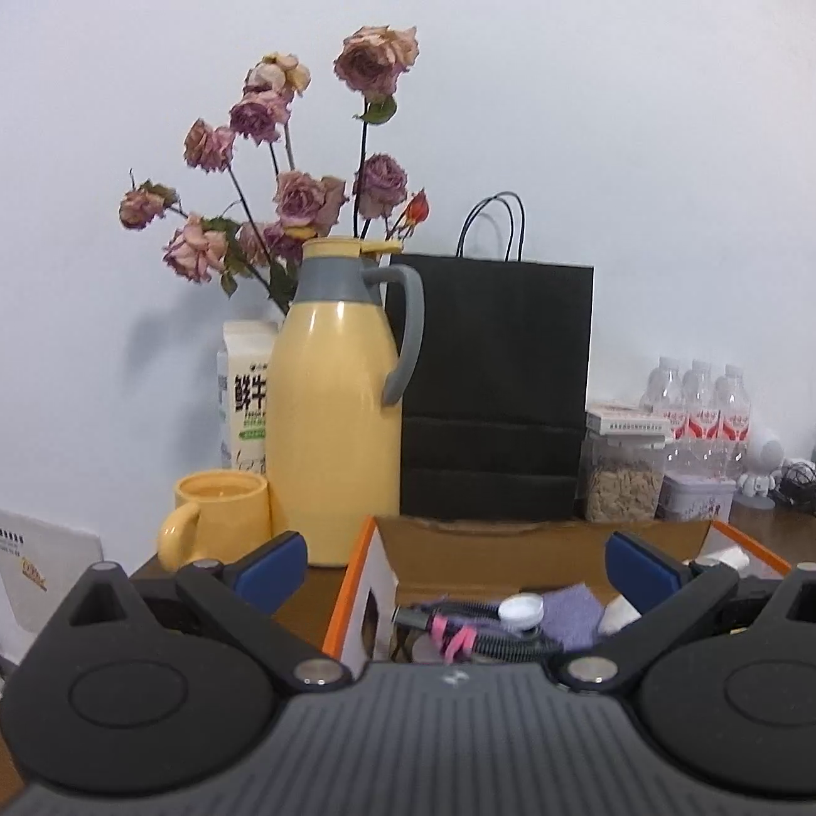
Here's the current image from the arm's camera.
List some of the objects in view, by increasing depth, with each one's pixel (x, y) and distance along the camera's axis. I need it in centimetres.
purple cloth: [572, 616], 30.8 cm
dried rose: [371, 61], 31.7 cm
dried rose: [257, 116], 36.0 cm
yellow mug: [223, 515], 37.4 cm
dried rose: [284, 75], 39.1 cm
dried rose: [191, 251], 40.0 cm
yellow thermos jug: [338, 381], 40.6 cm
dried rose: [302, 201], 41.5 cm
dried rose: [207, 148], 41.6 cm
dried rose: [138, 207], 43.2 cm
dried rose: [279, 243], 43.6 cm
dried rose: [381, 186], 44.3 cm
milk carton: [243, 357], 47.3 cm
dried rose: [248, 241], 50.3 cm
black paper bag: [493, 402], 56.4 cm
clear plastic food container: [622, 476], 56.5 cm
plastic water bottle: [701, 432], 64.2 cm
plastic water bottle: [732, 399], 65.4 cm
plastic water bottle: [663, 395], 65.9 cm

